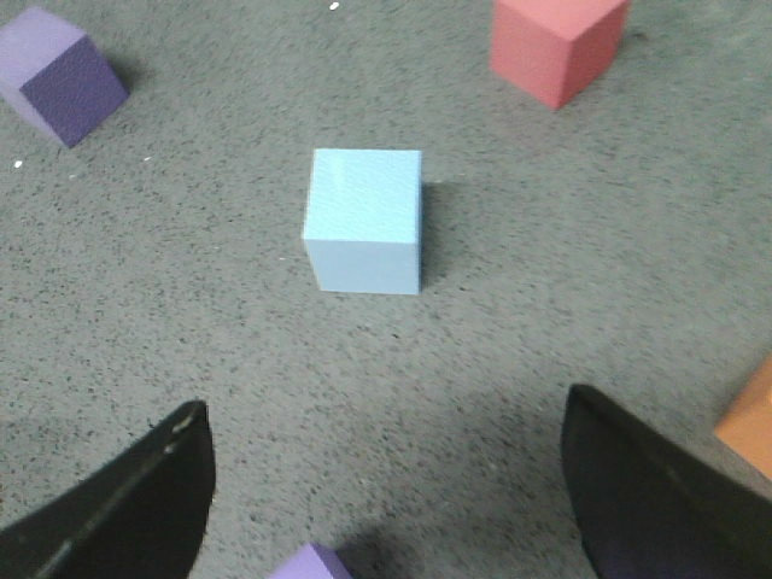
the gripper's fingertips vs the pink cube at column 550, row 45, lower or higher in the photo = lower
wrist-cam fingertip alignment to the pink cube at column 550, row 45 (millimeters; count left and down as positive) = (-100, -75)
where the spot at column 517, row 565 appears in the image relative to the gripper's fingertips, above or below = below
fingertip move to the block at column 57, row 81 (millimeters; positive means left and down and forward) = (221, -52, 319)
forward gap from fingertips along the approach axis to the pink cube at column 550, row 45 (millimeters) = 305
